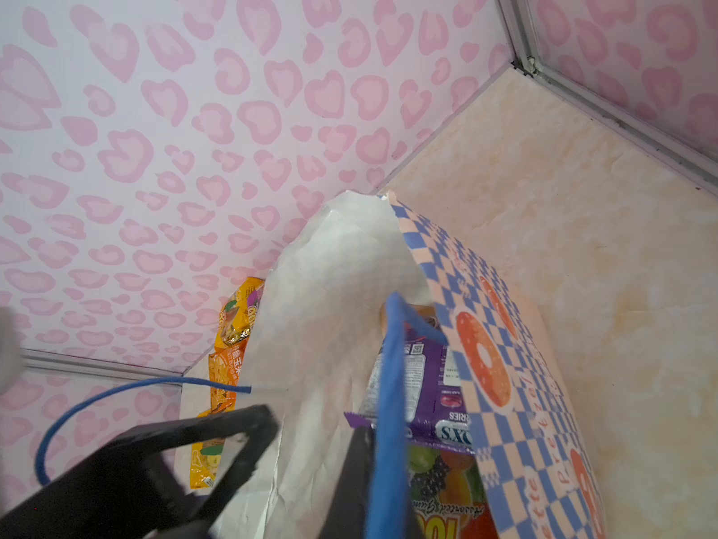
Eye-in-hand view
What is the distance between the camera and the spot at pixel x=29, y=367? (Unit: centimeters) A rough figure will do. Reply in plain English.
Measured from the camera, the spot at pixel x=29, y=367 is 76 centimeters away.

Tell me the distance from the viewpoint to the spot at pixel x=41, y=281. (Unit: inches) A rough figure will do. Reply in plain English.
From where the picture was taken, the spot at pixel x=41, y=281 is about 25 inches away.

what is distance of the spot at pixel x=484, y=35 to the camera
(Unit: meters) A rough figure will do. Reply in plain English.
Looking through the camera, the spot at pixel x=484, y=35 is about 0.51 meters away.

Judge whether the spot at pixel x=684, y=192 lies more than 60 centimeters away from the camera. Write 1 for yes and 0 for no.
0

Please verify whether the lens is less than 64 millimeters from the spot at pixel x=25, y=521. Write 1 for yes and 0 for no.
0

